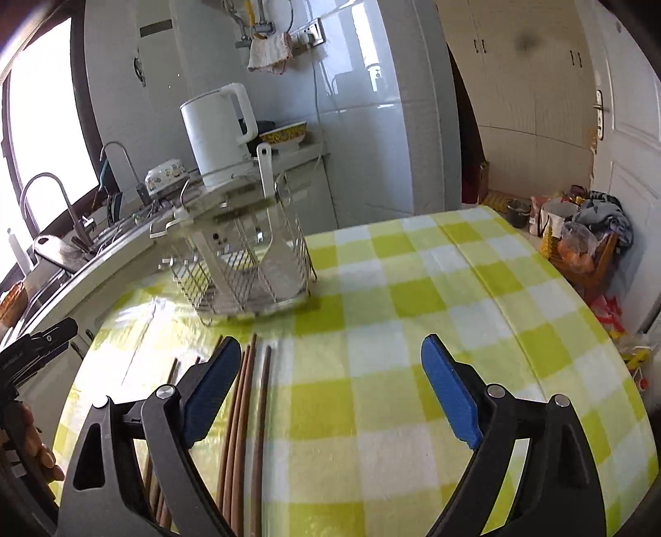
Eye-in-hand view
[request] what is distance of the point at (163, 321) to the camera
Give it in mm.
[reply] About 338 mm
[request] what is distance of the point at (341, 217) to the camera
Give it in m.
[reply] About 0.894 m
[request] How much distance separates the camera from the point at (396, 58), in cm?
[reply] About 42.4 cm
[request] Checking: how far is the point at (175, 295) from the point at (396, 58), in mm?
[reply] About 691 mm
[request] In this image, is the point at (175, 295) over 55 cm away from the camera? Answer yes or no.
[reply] No
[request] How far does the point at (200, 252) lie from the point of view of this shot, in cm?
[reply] About 22.6 cm
